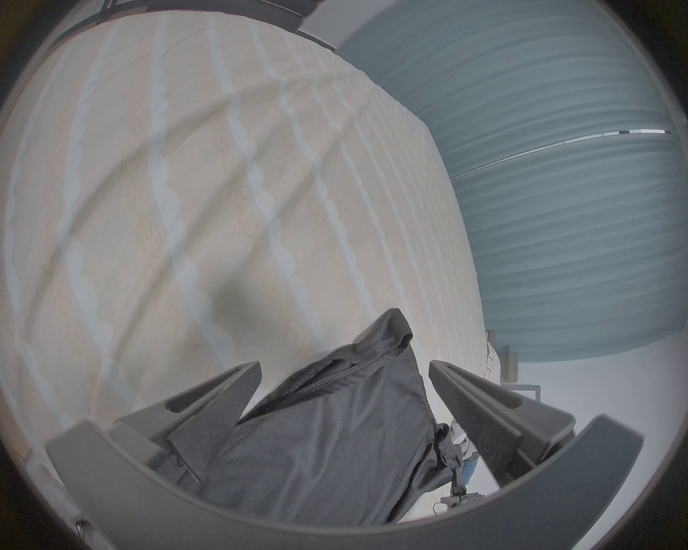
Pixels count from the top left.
[request] Estimate the distance from the camera to the spot at pixel <429, 431>.
[reply] about 0.306 m
[request] Would you say the spot at pixel <331, 199> sits under 0.26 m away from the camera? (Y/N)
[reply] Y
[request] Camera-to-spot at pixel <303, 110> range?
[reply] about 0.188 m
[request] As seen in the photo, which lies farther from the camera: the spot at pixel <392, 439> or the spot at pixel <455, 133>?
[reply] the spot at pixel <455, 133>
[request] What's the depth to the spot at pixel <322, 201>?
[reply] about 0.192 m
